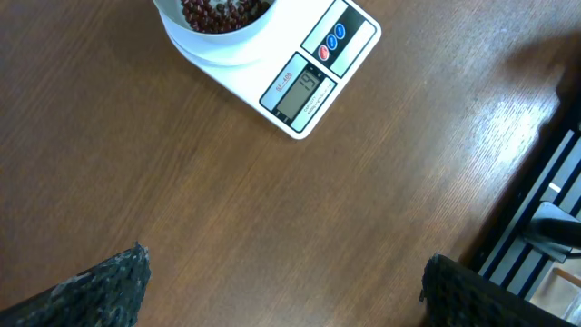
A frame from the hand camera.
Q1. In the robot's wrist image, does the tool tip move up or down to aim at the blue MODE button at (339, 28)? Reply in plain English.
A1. Up, toward the blue MODE button at (339, 28).

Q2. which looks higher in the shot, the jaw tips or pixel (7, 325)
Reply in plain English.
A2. The jaw tips are higher in the shot.

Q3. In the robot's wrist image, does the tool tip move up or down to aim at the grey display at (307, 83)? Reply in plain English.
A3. Up, toward the grey display at (307, 83).

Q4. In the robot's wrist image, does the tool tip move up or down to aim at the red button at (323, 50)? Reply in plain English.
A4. Up, toward the red button at (323, 50).

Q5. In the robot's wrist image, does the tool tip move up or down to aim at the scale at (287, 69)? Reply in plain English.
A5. Up, toward the scale at (287, 69).

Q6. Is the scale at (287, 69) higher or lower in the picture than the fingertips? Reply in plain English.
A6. In the picture, the scale at (287, 69) appears higher than the fingertips.

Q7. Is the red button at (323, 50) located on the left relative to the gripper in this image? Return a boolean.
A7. false

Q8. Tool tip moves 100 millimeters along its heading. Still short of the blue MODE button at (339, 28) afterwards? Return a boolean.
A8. true

